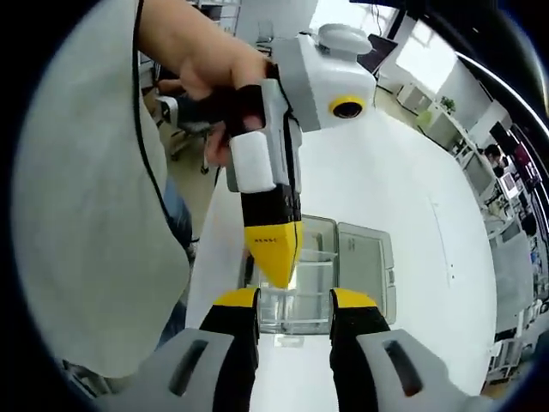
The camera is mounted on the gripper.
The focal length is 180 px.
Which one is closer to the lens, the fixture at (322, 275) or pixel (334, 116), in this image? pixel (334, 116)
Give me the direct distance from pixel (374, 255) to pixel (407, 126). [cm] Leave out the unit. 78.3
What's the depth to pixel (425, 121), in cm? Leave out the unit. 259.3
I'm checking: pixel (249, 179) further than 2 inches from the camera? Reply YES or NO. YES
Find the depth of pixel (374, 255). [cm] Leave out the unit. 28.2
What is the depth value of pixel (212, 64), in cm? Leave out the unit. 9.1
